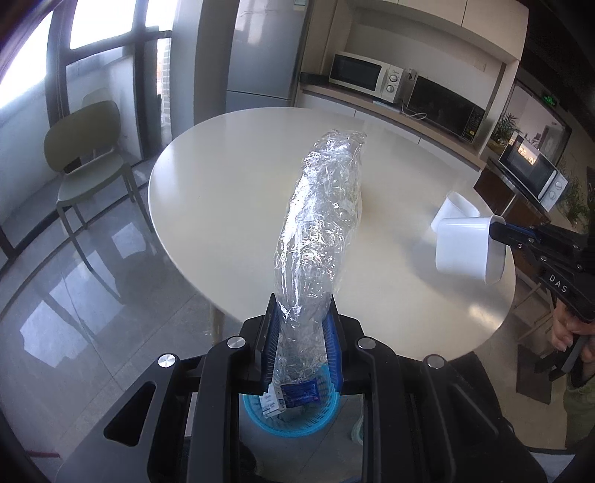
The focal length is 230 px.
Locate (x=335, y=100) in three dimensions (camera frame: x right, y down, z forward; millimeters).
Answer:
(199, -824, 1103)

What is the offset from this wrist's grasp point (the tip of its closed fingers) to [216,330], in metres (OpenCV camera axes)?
(-0.258, 0.226, 0.500)

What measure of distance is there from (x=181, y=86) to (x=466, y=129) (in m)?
1.89

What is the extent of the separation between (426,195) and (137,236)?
133.8 centimetres

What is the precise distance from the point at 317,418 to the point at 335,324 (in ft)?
2.05

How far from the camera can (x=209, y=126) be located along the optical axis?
0.44m

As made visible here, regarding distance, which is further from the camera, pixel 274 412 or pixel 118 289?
pixel 118 289

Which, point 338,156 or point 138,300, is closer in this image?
point 338,156

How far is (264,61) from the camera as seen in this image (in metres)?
1.02

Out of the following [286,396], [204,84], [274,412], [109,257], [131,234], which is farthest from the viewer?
[204,84]

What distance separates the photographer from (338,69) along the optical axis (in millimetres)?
1074

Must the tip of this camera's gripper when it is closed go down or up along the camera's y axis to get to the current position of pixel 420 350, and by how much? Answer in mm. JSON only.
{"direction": "down", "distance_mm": 61}

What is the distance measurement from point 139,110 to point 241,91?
894 millimetres

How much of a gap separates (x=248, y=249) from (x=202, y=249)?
4.7 cm

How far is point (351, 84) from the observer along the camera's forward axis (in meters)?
1.11

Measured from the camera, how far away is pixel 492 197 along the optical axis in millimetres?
1249

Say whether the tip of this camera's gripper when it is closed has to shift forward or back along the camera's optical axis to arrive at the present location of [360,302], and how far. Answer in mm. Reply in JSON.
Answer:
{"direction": "forward", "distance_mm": 69}

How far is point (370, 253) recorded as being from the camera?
0.24 m

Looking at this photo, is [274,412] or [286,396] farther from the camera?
[286,396]

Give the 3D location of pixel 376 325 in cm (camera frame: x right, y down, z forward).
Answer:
(6.7, 7.0, 18.5)

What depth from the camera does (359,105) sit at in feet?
3.43

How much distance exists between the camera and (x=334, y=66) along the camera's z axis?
3.533ft

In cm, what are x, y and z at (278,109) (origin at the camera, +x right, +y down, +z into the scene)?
(-6.7, -40.7, 59.7)

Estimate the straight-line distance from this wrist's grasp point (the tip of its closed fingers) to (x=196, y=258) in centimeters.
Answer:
12.4

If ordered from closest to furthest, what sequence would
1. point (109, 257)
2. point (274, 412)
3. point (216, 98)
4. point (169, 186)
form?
point (169, 186) → point (274, 412) → point (109, 257) → point (216, 98)

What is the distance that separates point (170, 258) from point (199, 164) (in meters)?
0.18

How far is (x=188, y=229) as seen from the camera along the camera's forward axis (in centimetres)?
22.4
